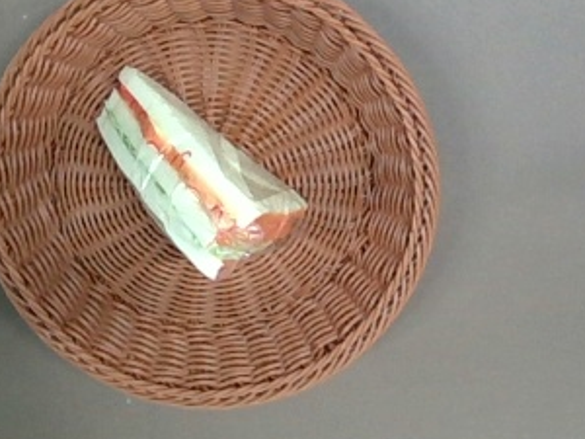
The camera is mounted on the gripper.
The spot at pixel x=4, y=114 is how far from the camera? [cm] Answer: Its depth is about 45.6cm.
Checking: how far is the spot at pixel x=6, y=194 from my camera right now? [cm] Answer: About 48.2cm.
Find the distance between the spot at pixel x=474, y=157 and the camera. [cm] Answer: Depth: 53.6cm.
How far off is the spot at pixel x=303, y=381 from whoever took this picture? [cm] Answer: Estimated at 52.0cm.
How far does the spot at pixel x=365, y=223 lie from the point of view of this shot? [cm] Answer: The spot at pixel x=365, y=223 sits about 52.8cm away.
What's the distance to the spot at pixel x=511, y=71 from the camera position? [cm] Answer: 51.9cm.
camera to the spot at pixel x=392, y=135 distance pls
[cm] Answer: I'd say 48.9cm.
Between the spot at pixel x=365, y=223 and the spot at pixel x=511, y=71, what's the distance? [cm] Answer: It's about 14.6cm.
